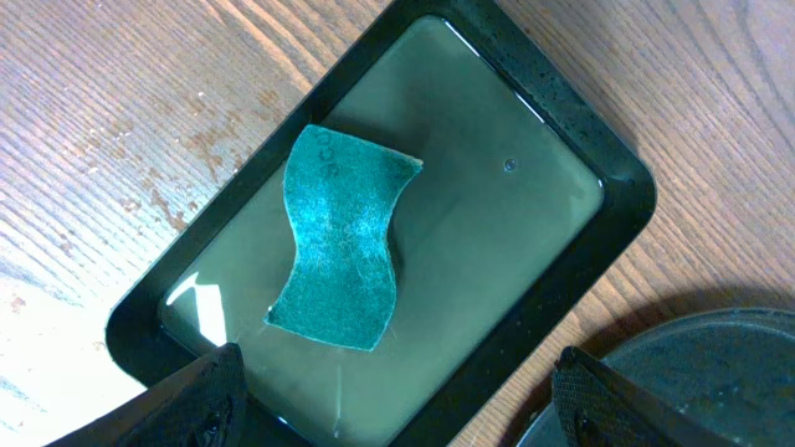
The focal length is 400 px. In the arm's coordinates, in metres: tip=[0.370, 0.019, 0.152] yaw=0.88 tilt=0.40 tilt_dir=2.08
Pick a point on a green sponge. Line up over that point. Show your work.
Green sponge: at (338, 236)
Spot straight below the gripper: (361, 264)
Offset right in the picture ~ -0.013 m
Offset up in the picture ~ 0.015 m
Picture right, in the arm's axes = (cos(yaw), sin(yaw)) = (cos(0.88), sin(0.88)) = (0.637, 0.771)
Picture up, in the arm's axes = (-sin(yaw), cos(yaw)) = (-0.771, 0.637)
Move = offset right * picture right + offset up * picture up = -0.013 * (0.637, 0.771) + 0.015 * (-0.771, 0.637) = (-0.020, 0.000) m
New position = tip + move = (0.370, 0.019) + (-0.020, 0.000) = (0.350, 0.019) m
Distance to move = sqrt((-0.020)**2 + 0.000**2) = 0.02000 m
Lined up already (within 0.02 m)? 0.02000 >= 0.02, so no
